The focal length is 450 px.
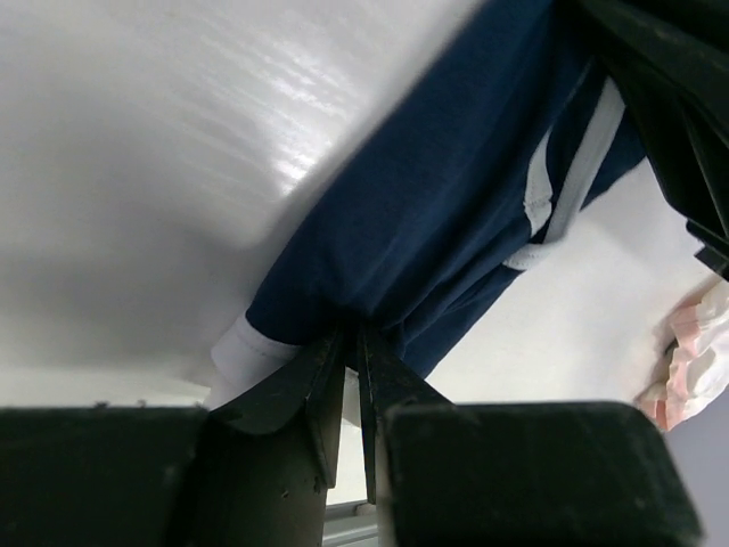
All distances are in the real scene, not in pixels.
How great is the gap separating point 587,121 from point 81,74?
0.472 ft

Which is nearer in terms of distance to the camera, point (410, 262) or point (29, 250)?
point (29, 250)

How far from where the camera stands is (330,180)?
0.379ft

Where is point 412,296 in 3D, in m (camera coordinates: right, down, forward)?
(0.015, 0.006, 0.153)

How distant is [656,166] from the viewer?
0.134m

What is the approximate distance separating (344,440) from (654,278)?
204 mm

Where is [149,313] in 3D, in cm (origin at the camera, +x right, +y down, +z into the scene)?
(-5.6, 0.9, 11.4)

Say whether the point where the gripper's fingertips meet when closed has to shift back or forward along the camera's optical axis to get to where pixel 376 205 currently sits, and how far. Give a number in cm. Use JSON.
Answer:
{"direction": "back", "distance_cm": 2.6}

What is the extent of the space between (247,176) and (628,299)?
0.806 feet

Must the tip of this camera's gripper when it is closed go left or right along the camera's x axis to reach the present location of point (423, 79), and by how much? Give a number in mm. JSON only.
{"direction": "right", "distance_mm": 19}

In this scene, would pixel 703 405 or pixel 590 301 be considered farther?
pixel 703 405

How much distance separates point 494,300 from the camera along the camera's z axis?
0.183 m

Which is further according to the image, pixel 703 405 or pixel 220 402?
pixel 703 405

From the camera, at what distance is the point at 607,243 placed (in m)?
0.208

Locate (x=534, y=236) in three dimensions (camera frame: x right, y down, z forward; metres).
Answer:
(0.065, -0.017, 0.172)

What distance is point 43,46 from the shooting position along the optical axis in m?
0.073

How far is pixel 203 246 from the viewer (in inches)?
4.31

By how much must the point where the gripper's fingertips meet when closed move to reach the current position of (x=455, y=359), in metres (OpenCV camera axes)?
(0.046, 0.021, 0.057)

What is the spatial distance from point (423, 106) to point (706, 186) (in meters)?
0.087

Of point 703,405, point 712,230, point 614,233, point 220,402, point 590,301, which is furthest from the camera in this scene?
point 703,405

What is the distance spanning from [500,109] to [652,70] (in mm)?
37

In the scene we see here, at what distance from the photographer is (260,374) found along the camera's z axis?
0.312 ft

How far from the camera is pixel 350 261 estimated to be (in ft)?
0.424

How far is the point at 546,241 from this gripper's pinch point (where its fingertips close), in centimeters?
8.7

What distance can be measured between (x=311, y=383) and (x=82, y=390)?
7.0cm

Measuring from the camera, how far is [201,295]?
118 millimetres

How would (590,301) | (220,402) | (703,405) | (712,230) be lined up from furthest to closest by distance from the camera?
1. (703,405)
2. (590,301)
3. (712,230)
4. (220,402)
